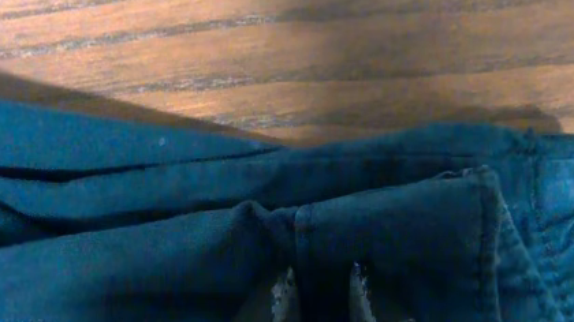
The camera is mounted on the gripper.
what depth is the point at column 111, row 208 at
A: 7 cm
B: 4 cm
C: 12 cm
C: 12 cm
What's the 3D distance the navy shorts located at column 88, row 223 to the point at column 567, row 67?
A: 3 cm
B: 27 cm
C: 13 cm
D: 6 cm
C: 13 cm
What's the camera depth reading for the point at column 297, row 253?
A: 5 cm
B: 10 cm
B: 10 cm
